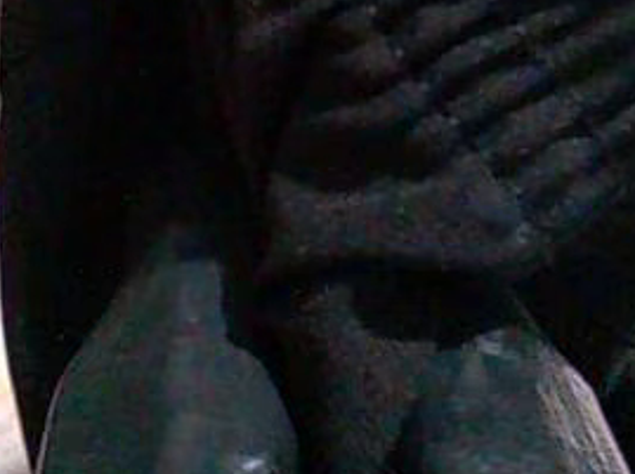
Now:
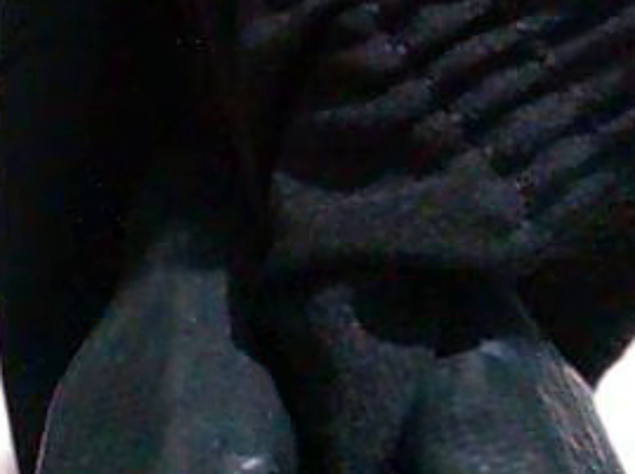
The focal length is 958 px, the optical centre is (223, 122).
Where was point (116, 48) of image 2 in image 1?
moved
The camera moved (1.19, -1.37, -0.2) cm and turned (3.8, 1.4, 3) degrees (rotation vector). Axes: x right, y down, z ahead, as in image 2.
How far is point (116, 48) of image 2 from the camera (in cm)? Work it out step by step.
Match in image 1: it moved, so can't triangulate
Estimated depth ≈ 10.4 cm
